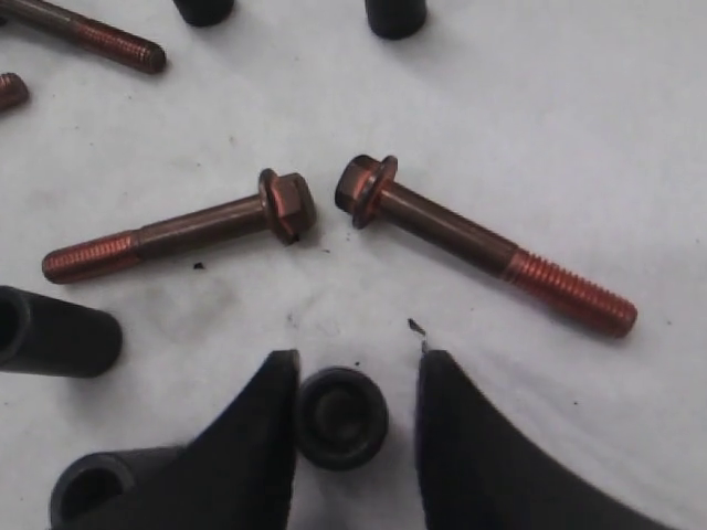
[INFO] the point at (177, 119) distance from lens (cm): 14.7
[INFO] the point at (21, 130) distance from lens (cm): 15.3
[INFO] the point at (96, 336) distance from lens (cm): 12.4
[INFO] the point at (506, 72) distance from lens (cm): 13.9
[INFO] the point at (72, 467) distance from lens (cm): 10.2
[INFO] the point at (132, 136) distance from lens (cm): 14.7
